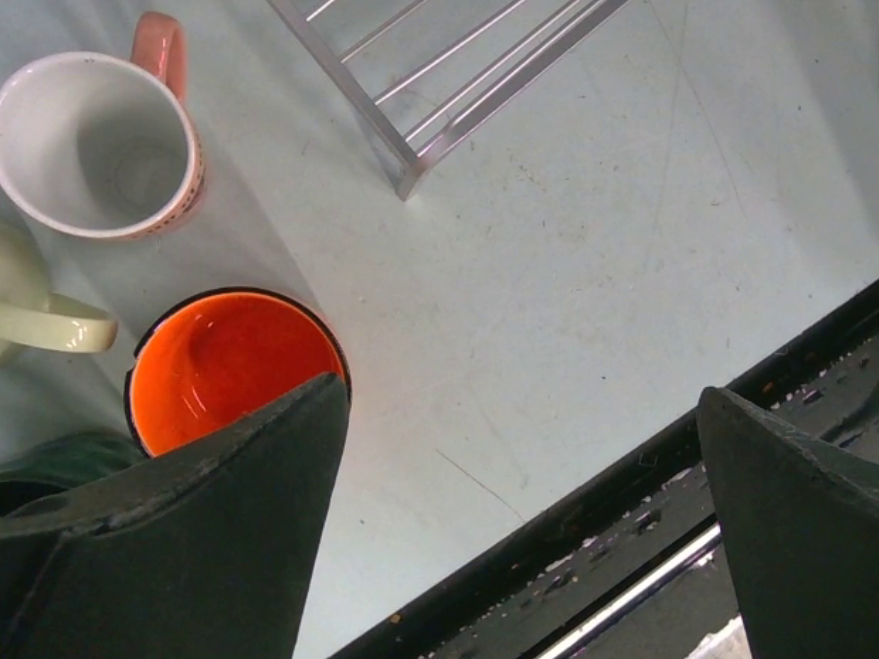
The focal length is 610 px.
> If you subtract the horizontal image position of the glossy orange ceramic mug at <241, 345> from that of the dark teal mug at <74, 459>, measured from the left edge, is the result positive? Return JSON.
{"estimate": "no"}
> Going to the pink mug at <91, 133> and then back again, does the gripper move rightward first, in the camera's view? Return JSON.
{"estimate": "no"}
> Suppose someone rolled the pink mug at <91, 133> directly at the glossy orange ceramic mug at <241, 345>. Would it head toward the left or right of the photo? Return JSON.
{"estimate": "right"}
> Would a sideways shift to the camera's left take the gripper toward or away from the dark teal mug at <74, 459>? Return JSON.
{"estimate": "toward"}
